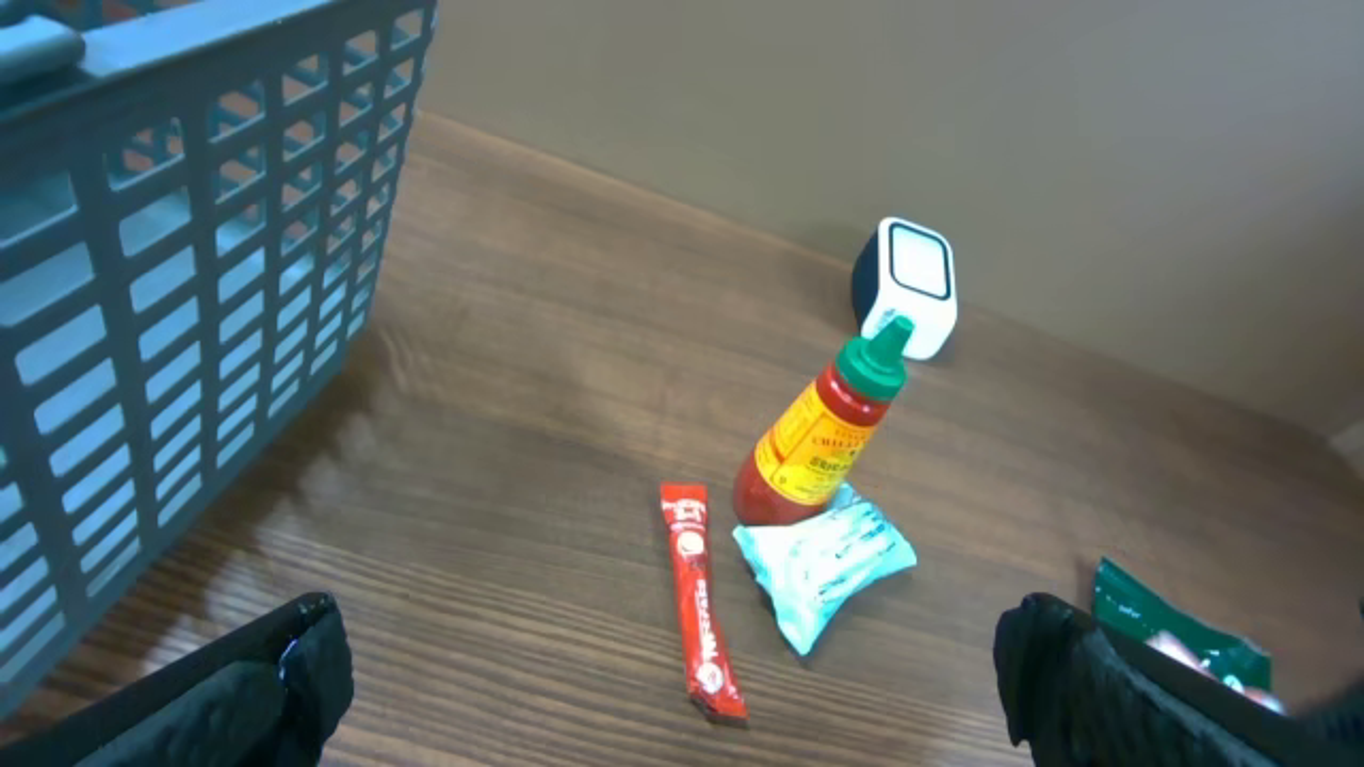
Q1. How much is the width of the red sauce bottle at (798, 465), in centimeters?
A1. Around 4.9 centimeters, I'd say.

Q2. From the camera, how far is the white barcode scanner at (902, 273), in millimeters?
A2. Looks like 684 millimeters.

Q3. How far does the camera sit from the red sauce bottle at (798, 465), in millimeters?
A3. 438 millimeters.

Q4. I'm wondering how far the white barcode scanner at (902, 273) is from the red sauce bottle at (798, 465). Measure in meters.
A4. Roughly 0.328 meters.

